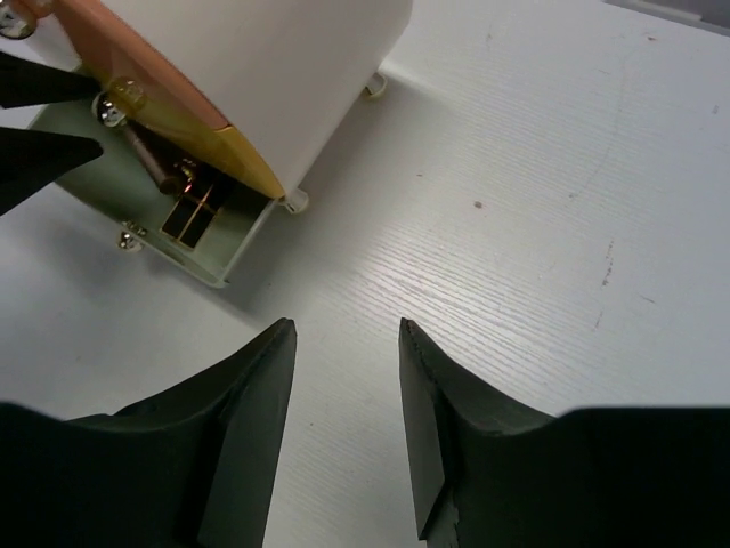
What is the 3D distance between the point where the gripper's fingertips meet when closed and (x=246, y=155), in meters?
0.135

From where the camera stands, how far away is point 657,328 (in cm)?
32.3

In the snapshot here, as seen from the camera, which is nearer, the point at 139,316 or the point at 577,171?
the point at 577,171

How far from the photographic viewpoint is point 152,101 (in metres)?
0.233

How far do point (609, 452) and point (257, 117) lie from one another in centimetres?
22.8

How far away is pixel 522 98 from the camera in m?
0.382

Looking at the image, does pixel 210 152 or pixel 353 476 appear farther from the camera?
pixel 353 476

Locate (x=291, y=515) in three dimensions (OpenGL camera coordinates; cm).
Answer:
(-5.6, -17.8, -33.7)

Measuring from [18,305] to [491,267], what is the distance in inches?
17.25

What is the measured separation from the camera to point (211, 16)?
19.1cm

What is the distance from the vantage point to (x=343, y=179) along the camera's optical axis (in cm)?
39.3

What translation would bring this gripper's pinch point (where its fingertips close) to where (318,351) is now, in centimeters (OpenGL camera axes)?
(-3.1, -4.0, -21.3)

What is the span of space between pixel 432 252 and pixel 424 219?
3.0 centimetres

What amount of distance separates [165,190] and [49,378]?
0.206 meters

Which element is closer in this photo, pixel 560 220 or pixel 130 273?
pixel 560 220

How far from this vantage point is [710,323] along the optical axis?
0.318 metres

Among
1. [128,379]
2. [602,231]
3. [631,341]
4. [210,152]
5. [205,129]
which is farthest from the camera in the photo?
[128,379]

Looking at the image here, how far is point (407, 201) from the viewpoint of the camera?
378 mm

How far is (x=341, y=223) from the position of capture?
0.384 m

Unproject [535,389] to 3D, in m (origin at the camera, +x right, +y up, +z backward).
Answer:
(0.126, -0.080, -0.328)

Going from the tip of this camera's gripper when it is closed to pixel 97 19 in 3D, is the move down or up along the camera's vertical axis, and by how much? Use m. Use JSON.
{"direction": "up", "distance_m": 0.119}

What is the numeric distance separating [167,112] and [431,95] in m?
0.243

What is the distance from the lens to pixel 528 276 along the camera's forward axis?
1.140 feet

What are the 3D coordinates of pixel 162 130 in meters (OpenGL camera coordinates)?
(-0.134, 0.099, -0.292)

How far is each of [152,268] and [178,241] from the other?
6.7 cm

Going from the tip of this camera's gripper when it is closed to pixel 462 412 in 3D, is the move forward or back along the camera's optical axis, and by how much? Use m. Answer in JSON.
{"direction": "back", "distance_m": 0.073}

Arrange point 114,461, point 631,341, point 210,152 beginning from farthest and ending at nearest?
point 631,341 > point 210,152 > point 114,461
